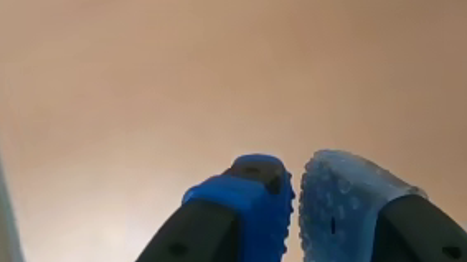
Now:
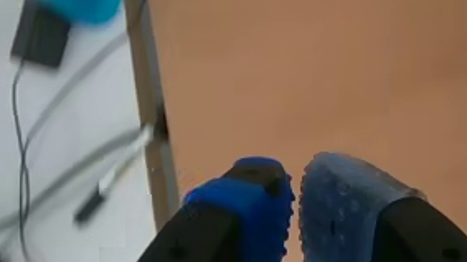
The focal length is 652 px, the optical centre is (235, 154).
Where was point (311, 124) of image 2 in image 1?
out of view
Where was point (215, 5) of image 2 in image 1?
out of view
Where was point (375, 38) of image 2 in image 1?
out of view
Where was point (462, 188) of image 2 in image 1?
[259, 39]
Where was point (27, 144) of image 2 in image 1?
out of view
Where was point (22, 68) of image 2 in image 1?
out of view
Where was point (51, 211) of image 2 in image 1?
out of view
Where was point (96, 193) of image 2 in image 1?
out of view
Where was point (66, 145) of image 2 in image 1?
out of view
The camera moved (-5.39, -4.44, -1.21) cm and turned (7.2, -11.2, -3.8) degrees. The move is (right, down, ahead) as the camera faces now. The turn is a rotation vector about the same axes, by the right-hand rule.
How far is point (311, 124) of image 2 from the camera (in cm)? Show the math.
Match in image 1: out of view, so can't triangulate
Depth by eye ≈ 55.4 cm
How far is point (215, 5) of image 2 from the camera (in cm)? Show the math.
Match in image 1: out of view, so can't triangulate
Depth by eye ≈ 63.8 cm
